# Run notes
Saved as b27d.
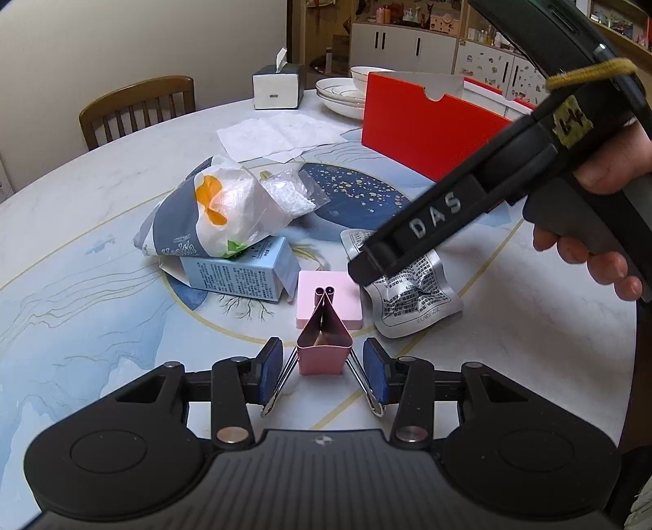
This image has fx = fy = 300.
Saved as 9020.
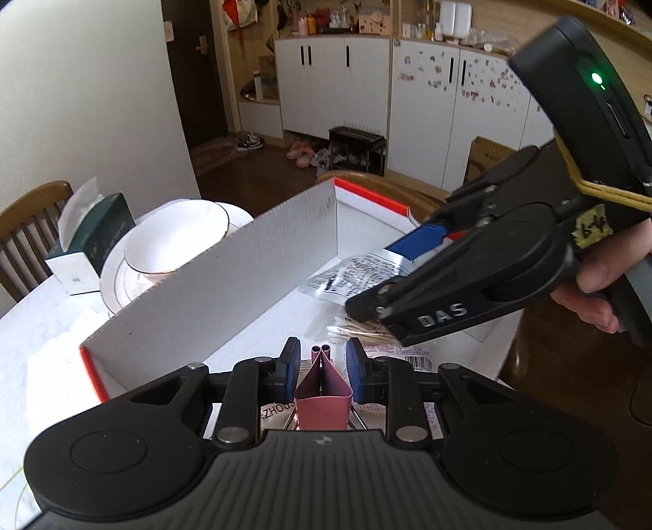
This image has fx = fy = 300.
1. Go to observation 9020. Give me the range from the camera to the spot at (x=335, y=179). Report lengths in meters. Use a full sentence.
The camera is separated from the spot at (x=335, y=179) by 0.298 m.
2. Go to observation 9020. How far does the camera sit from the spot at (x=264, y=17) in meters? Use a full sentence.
Relative to the camera, the spot at (x=264, y=17) sits at a depth of 1.884 m.
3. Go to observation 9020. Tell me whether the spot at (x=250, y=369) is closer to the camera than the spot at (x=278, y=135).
yes
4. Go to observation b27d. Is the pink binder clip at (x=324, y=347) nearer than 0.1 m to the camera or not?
no
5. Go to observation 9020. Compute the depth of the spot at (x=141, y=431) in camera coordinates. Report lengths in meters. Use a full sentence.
The distance between the lens and the spot at (x=141, y=431) is 0.054 m.
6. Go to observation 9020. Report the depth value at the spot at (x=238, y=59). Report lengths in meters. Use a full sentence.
From the lens, the spot at (x=238, y=59) is about 2.252 m away.
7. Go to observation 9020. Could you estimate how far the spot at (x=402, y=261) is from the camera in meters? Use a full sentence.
Measured from the camera, the spot at (x=402, y=261) is 0.222 m away.
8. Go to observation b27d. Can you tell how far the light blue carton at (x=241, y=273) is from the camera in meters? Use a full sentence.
The depth of the light blue carton at (x=241, y=273) is 0.189 m.
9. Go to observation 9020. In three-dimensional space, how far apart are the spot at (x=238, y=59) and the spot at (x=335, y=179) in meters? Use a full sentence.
A string stretched from the spot at (x=238, y=59) to the spot at (x=335, y=179) would measure 2.826 m.
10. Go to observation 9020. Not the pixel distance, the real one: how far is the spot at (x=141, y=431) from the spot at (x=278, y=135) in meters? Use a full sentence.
The actual distance between the spot at (x=141, y=431) and the spot at (x=278, y=135) is close to 2.719 m.
